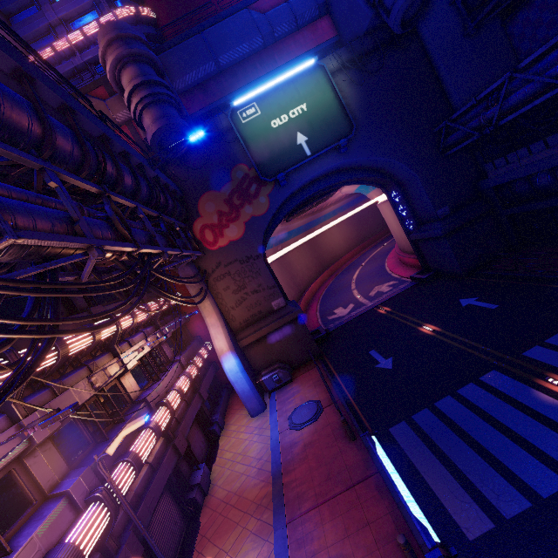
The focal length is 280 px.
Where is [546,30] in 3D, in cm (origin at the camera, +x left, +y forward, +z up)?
(-1515, 1581, 1406)

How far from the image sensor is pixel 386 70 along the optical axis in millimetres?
20281

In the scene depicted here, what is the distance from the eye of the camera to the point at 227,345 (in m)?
17.8

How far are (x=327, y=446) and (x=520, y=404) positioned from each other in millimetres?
7255

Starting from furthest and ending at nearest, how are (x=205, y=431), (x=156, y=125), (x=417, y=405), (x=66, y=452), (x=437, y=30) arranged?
(x=437, y=30) > (x=205, y=431) > (x=156, y=125) > (x=417, y=405) > (x=66, y=452)

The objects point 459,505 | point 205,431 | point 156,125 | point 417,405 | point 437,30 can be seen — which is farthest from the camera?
point 437,30

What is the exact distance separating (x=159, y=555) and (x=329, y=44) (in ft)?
101

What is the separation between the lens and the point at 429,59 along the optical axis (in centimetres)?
2039

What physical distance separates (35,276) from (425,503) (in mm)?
12093

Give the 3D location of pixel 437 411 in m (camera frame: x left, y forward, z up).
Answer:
(-6.26, 11.03, -5.22)

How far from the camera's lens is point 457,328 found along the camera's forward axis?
51.0ft

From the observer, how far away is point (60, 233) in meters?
6.68

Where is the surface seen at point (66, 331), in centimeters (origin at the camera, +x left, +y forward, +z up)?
(426, 560, -106)

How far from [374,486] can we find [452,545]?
2.54m

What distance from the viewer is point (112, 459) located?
9.47m

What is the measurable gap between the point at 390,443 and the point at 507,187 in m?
18.9

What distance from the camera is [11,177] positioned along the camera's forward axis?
8.32m

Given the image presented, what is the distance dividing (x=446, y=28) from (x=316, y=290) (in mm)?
32192

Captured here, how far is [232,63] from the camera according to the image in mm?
21516

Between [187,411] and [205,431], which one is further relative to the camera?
[205,431]

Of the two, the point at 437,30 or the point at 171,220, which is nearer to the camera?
the point at 171,220

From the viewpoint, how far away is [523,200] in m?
20.2
